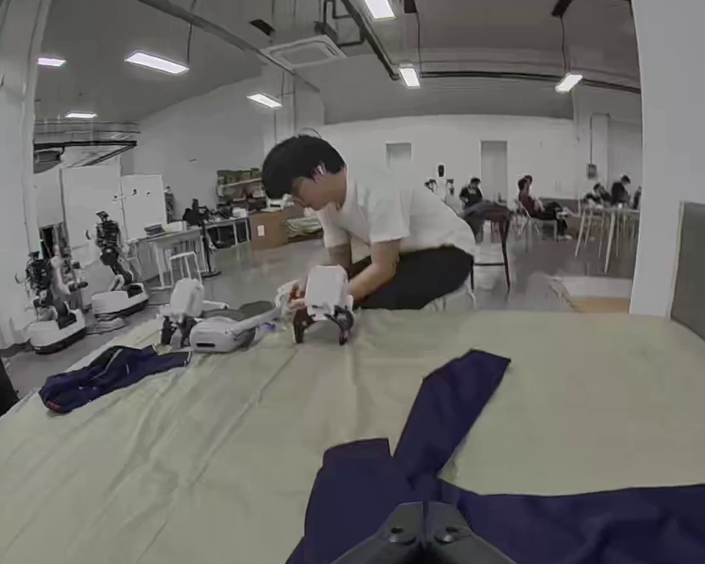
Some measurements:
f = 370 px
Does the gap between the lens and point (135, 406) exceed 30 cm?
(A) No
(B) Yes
B
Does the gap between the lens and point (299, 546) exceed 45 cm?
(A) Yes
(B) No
B
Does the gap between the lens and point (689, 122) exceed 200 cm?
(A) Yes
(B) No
B
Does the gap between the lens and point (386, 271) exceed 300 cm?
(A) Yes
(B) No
B
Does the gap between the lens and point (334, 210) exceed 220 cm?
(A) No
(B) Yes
A
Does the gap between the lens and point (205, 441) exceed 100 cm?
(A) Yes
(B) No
B
